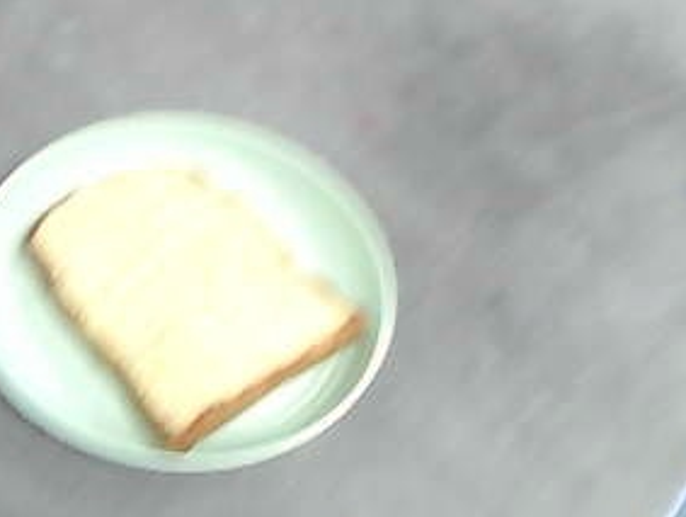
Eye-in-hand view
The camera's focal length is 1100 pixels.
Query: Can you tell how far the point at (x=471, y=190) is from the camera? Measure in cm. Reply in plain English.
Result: The depth is 61.7 cm.
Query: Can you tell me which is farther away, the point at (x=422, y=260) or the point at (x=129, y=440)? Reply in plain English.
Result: The point at (x=422, y=260), by depth.
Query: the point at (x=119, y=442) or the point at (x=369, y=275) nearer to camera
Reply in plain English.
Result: The point at (x=119, y=442) is closer to the camera.
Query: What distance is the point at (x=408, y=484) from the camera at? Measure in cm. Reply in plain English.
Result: Roughly 50.3 cm from the viewpoint.
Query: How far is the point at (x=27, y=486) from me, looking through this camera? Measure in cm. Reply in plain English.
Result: Roughly 46.6 cm from the viewpoint.
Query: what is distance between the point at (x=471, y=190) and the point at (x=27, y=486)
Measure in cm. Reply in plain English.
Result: That's roughly 29.0 cm.
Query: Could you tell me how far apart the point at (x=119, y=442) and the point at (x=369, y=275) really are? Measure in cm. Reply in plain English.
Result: Somewhere around 15.3 cm.
